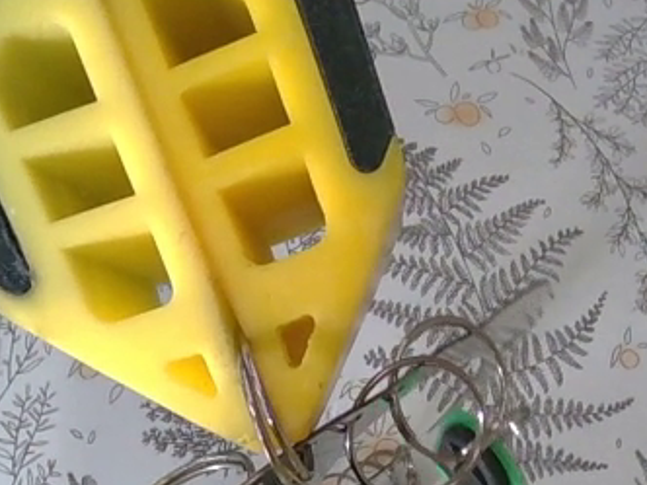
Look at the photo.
Pixel (x=343, y=106) is at a depth of 8.7 cm.
The direct distance between pixel (x=343, y=106) and pixel (x=285, y=98) works out to 0.7 cm.
Pixel (x=532, y=398) appears at a camera distance of 27.9 cm.
The distance from the camera to pixel (x=355, y=186) is 8.8 cm.
Pixel (x=361, y=314) lies at roughly 9.4 cm from the camera.
Pixel (x=82, y=390) has a depth from the camera of 27.7 cm.
From the lens, pixel (x=227, y=330) is about 8.9 cm away.
Looking through the camera, pixel (x=285, y=98) is about 8.6 cm away.
